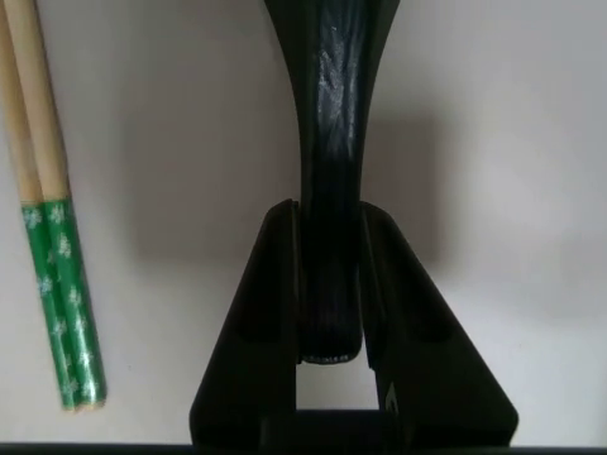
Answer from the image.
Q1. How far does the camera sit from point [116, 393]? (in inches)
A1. 7.1

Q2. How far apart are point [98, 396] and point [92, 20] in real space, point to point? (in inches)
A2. 5.7

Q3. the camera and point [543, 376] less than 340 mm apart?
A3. yes

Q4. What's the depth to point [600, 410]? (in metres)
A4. 0.169

